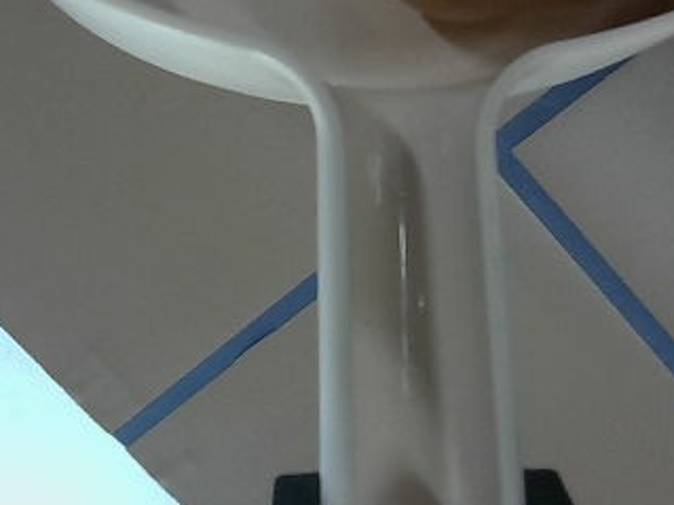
camera range to the spot at pixel (231, 284) (millimeters) = 438
the spot at pixel (668, 311) depth value (millimeters) = 408
the spot at pixel (417, 220) → the spot at pixel (11, 487) length (millimeters) = 1477
sensor-to-spot at pixel (375, 212) distance (millimeters) = 161
the spot at pixel (417, 220) vs the spot at pixel (104, 421) nearer = spot at pixel (417, 220)
deeper of the spot at pixel (11, 487) and the spot at pixel (601, 286) = spot at pixel (11, 487)
